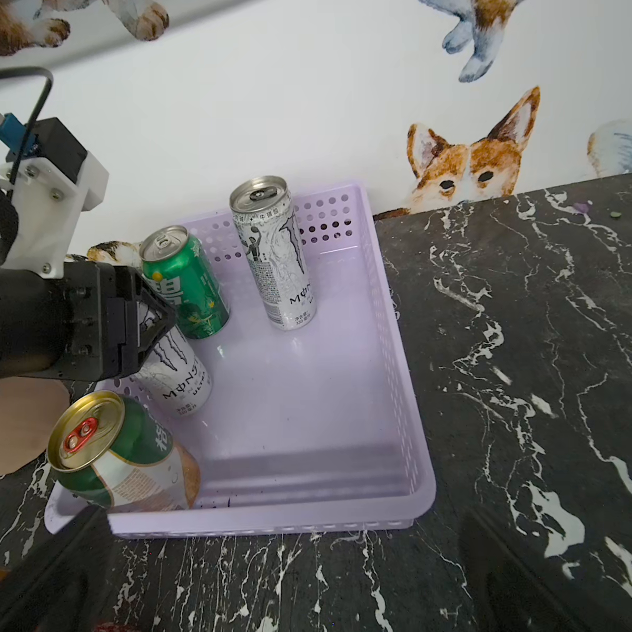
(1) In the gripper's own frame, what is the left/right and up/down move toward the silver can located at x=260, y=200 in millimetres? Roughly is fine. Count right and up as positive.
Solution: -25, 37
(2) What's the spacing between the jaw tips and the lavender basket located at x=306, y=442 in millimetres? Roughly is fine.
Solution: 225
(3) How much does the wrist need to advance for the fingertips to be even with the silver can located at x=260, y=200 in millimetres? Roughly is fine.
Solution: 259
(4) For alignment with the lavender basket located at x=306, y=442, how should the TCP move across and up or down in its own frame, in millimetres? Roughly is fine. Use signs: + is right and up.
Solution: 16, -142
